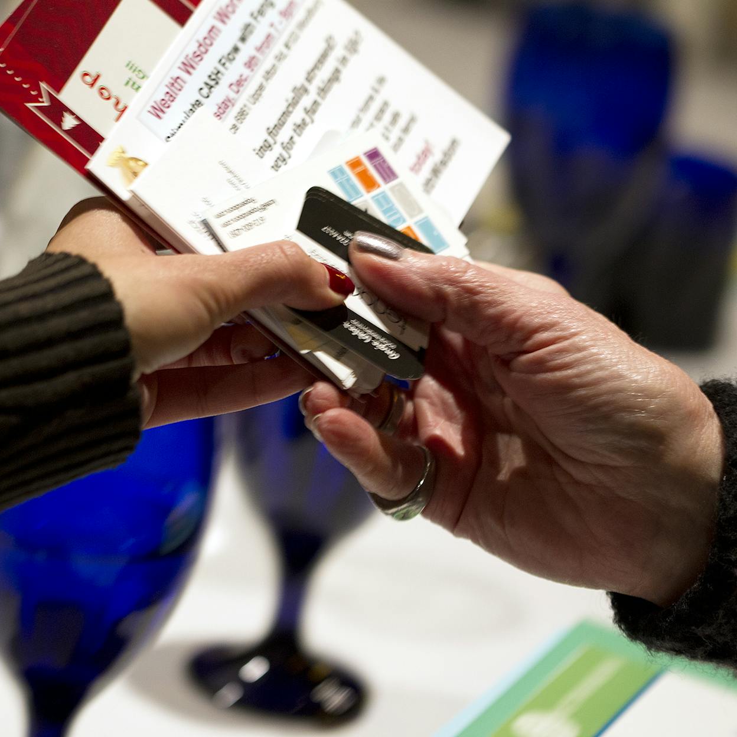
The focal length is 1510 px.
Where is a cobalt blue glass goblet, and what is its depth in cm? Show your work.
Pixel: (302, 541)
Edge pixels: (281, 715), (294, 397)
Span in the image = sqrt((294 - 281)^2 + (715 - 397)^2) = 318 px
Actual span: about 12.5 cm
Depth = focal length * actual span / span in the image = 1510 * 12.5 / 318 = 59.4 cm
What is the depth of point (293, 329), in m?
0.495
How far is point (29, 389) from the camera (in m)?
0.441
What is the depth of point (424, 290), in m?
0.507
